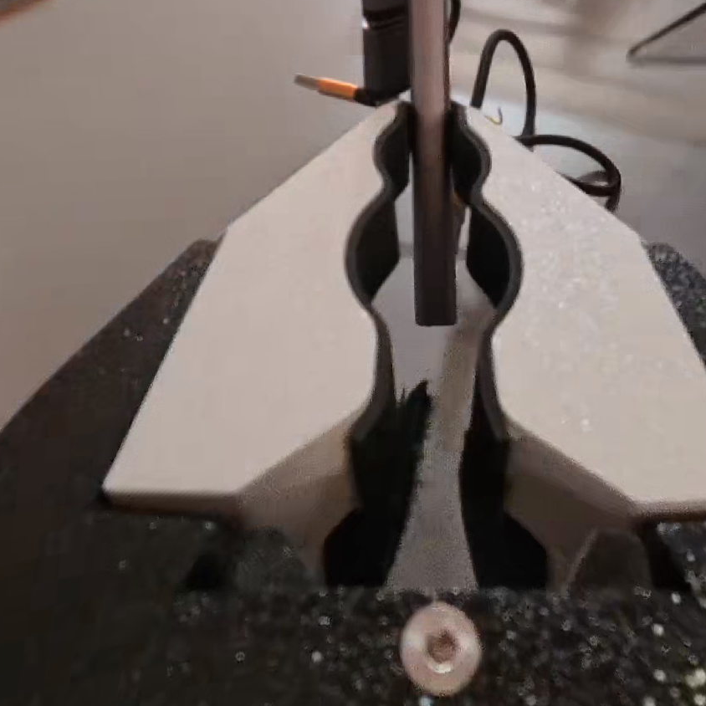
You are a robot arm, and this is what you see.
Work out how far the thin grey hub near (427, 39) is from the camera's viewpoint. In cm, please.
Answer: 12.6 cm.
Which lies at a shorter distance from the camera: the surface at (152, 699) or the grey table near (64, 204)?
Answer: It's the surface at (152, 699).
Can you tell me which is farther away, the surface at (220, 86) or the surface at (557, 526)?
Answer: The surface at (220, 86) lies farther out.
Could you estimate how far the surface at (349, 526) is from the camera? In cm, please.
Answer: 19.3 cm or so.
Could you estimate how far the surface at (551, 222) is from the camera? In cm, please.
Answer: Close to 9.4 cm.
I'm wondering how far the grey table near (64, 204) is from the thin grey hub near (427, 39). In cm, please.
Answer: Somewhere around 21.5 cm.
